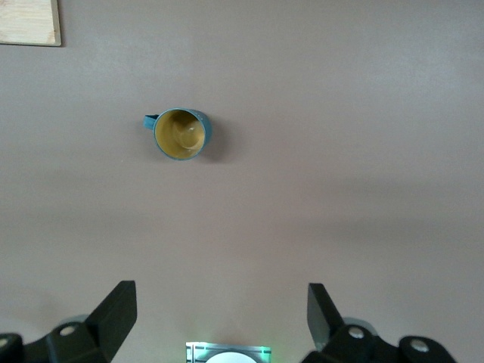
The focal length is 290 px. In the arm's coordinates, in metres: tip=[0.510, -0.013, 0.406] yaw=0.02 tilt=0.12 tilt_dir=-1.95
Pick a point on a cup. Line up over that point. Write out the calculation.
Cup: at (182, 130)
Where the gripper would land: (246, 165)
Error right in the image ≈ -0.118 m
Error up in the image ≈ 0.068 m
Image right, in the arm's axes = (cos(yaw), sin(yaw)) = (cos(0.02), sin(0.02)) = (1.000, 0.020)
Image up, in the arm's axes = (-sin(yaw), cos(yaw)) = (-0.020, 1.000)
Move = error right * image right + error up * image up = -0.118 * (1.000, 0.020) + 0.068 * (-0.020, 1.000) = (-0.119, 0.066) m
Goal = tip + move = (0.510, -0.013) + (-0.119, 0.066) = (0.391, 0.053) m
Distance to move = sqrt((-0.119)^2 + 0.066^2) = 0.136 m
Lined up before moving (within 0.02 m)? 0.136 >= 0.02, so no
